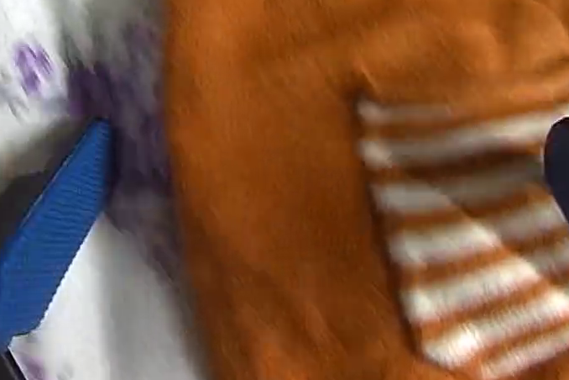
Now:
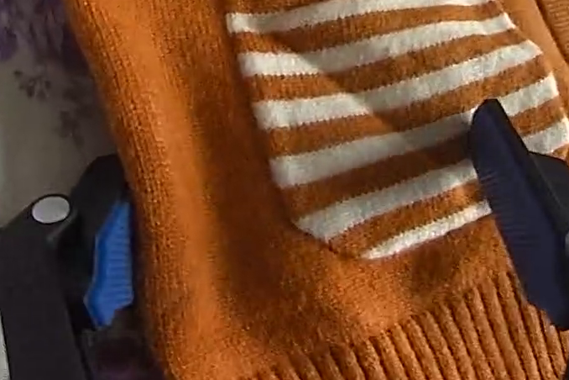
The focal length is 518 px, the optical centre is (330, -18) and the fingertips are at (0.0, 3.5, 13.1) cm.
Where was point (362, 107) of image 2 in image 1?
[489, 234]
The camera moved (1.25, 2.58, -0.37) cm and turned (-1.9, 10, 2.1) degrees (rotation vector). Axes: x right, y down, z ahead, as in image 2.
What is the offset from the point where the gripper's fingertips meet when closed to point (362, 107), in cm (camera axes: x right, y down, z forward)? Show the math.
Same point in image 1: (489, 234)
Lens distortion: too large to triangulate
Estimated depth ≈ 11.3 cm
Right of the camera = (x − centre x) × depth / focal length = (362 − 330) × 11.3 / 518 = 0.7 cm
Down from the camera = (y − centre y) × depth / focal length = (107 − (-18)) × 11.3 / 518 = 2.7 cm
From the fingertips = (right, down, depth) − fingertips = (0.7, 2.7, 11.3) − (0.0, 3.5, 13.1) = (0.7, -0.8, -1.8) cm
Between the fingers? maybe
